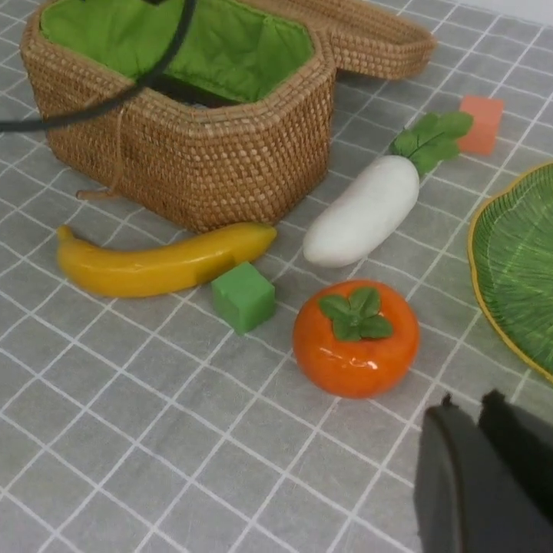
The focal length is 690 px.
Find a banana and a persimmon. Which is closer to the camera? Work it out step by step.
Banana: pixel (181, 266), depth ≈ 54.8 cm
Persimmon: pixel (355, 327), depth ≈ 46.9 cm
Comparison: 46.9 < 54.8
Closer: persimmon
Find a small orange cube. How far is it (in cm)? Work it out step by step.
Pixel: (485, 108)
Edges: (475, 153), (483, 97)
Apparent size = √((483 − 475)² + (153 − 97)²) = 57 px
Physical size ≈ 5.0 cm
Distance from the camera = focal length × physical size ÷ apparent size = 690 × 5.0 ÷ 57 = 60.5 cm
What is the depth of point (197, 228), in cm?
59.2
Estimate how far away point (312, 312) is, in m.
0.48
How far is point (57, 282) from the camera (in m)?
0.59
